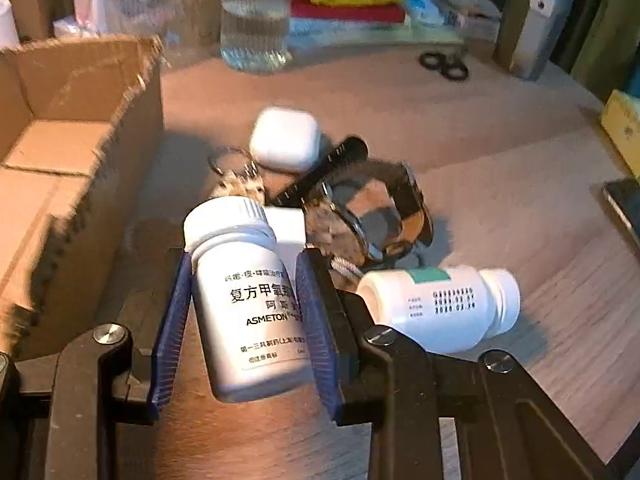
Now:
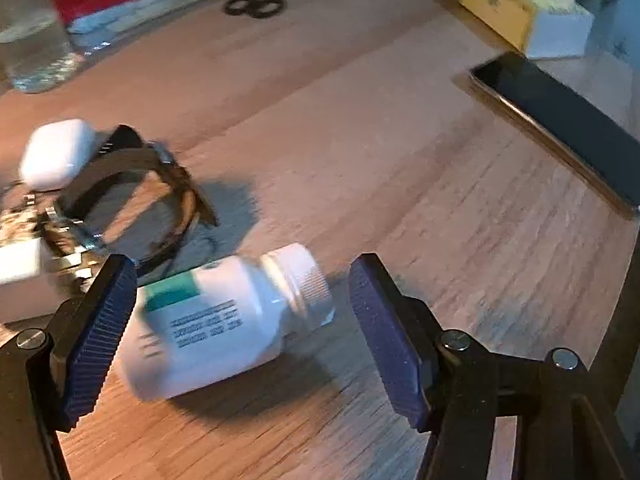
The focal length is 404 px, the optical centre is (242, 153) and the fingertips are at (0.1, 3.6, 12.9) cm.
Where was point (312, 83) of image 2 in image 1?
[493, 154]
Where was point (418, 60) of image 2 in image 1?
[567, 162]
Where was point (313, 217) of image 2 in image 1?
[491, 261]
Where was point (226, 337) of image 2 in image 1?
[464, 313]
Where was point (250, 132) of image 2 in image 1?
[445, 177]
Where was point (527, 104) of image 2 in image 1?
[636, 225]
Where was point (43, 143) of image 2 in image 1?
[275, 125]
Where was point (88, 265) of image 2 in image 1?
[339, 246]
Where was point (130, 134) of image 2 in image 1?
[360, 146]
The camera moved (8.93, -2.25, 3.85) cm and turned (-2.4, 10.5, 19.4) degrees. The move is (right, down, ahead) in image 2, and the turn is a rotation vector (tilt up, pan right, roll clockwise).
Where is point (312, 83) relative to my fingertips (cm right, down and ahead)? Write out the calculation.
In image 1: (493, 154)
Lens distortion: too large to triangulate
Depth by eye ≈ 28.1 cm
Right of the camera = (x − centre x) × depth / focal length = (312 − 242) × 28.1 / 404 = 4.9 cm
Down from the camera = (y − centre y) × depth / focal length = (83 − 153) × 28.1 / 404 = -4.9 cm
Offset = (right, down, depth) − fingertips = (4.9, -4.9, 28.1) − (0.1, 3.6, 12.9) = (4.8, -8.5, 15.2) cm
Would closing now pinch that exact spot? no
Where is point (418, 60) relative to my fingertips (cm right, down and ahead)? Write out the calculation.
In image 1: (567, 162)
Lens distortion: too large to triangulate
Depth by eye ≈ 29.4 cm
Right of the camera ≈ 14.1 cm
Down from the camera ≈ -7.4 cm
Offset = (right, down, depth) − fingertips = (14.1, -7.4, 29.4) − (0.1, 3.6, 12.9) = (14.0, -11.0, 16.5) cm
Would closing now pinch that exact spot? no
